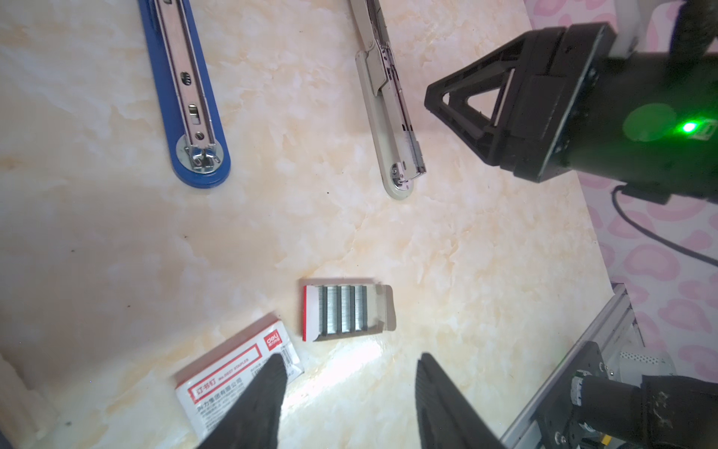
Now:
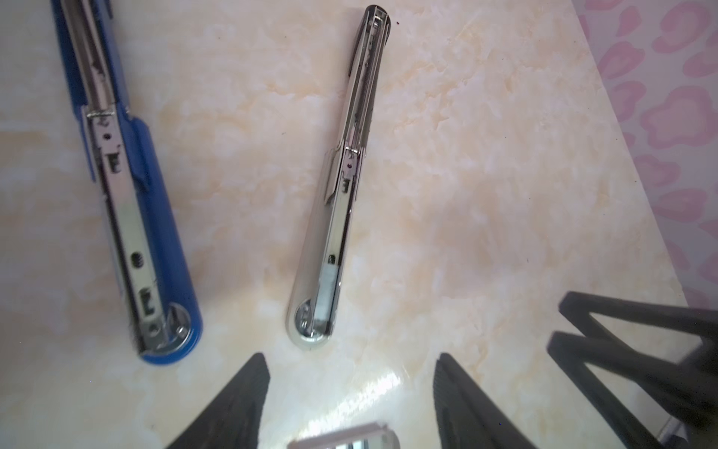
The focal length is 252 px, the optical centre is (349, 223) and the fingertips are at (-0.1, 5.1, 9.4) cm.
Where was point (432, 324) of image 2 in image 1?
[416, 215]
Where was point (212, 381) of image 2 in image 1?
[237, 213]
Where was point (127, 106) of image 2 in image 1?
out of view
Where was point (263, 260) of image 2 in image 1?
[282, 127]
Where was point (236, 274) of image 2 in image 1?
[259, 132]
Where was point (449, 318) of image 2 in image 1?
[429, 214]
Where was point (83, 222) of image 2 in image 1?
[125, 51]
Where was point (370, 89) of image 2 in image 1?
[379, 12]
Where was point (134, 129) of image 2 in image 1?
out of view
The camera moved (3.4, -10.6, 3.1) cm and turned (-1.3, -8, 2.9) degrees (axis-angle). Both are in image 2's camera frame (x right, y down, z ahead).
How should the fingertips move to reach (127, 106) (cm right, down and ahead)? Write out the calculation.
Match in image 1: out of view, so can't triangulate
Depth by eye ≈ 16.1 cm
Right of the camera ≈ -14.2 cm
Down from the camera ≈ -7.0 cm
Offset = (right, down, depth) - fingertips = (-14.2, -7.0, 16.1) - (-0.1, 5.1, 9.4) = (-14.1, -12.1, 6.7) cm
Between the fingers? no
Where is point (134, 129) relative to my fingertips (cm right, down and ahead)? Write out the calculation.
Match in image 1: out of view, so can't triangulate
Depth by eye ≈ 16.7 cm
Right of the camera ≈ -14.3 cm
Down from the camera ≈ -5.9 cm
Offset = (right, down, depth) - fingertips = (-14.3, -5.9, 16.7) - (-0.1, 5.1, 9.4) = (-14.2, -11.0, 7.3) cm
Between the fingers? no
